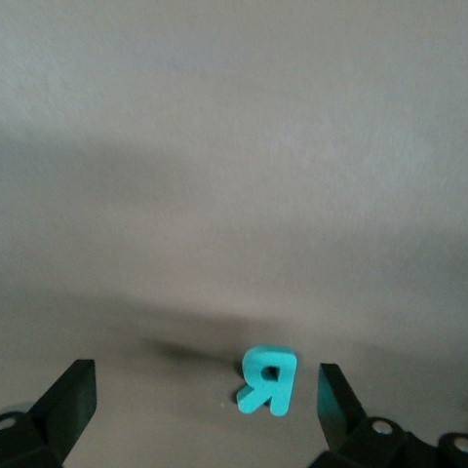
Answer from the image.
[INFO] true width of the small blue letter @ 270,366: 2.5 centimeters.
